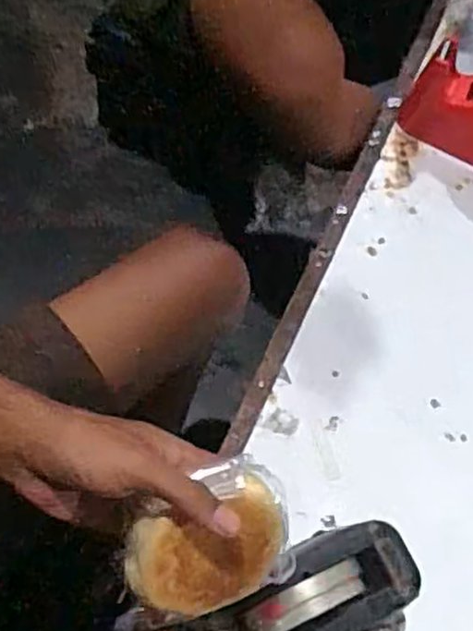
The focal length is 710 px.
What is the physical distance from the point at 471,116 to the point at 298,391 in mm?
369

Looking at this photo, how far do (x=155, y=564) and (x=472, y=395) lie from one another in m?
0.423

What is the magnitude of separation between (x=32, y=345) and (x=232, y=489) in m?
0.253

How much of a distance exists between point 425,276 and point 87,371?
385 mm

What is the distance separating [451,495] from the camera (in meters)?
0.660

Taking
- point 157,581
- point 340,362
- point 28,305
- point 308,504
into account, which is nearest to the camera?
point 157,581

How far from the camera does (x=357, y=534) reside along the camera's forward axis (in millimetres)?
542

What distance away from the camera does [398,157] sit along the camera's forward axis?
32.79 inches

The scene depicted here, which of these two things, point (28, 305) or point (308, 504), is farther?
point (308, 504)

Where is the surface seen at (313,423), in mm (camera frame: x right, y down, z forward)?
(75, 106, 684)

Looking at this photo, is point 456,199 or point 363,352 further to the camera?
point 456,199

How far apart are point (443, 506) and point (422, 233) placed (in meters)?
0.303

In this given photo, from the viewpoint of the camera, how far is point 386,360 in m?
0.727

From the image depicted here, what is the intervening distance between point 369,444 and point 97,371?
0.887 feet

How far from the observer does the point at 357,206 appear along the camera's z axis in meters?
0.797

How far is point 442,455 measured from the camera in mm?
679

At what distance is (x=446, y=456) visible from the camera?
26.71 inches

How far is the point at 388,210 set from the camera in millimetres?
803

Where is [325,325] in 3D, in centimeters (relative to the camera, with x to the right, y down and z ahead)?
(9.2, 1.2, 73.6)

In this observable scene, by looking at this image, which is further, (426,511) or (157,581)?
(426,511)

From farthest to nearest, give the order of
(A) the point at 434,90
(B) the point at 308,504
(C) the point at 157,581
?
1. (A) the point at 434,90
2. (B) the point at 308,504
3. (C) the point at 157,581

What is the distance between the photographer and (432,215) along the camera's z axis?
805 millimetres

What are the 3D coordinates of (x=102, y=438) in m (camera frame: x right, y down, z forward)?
(-0.074, 0.068, 0.381)
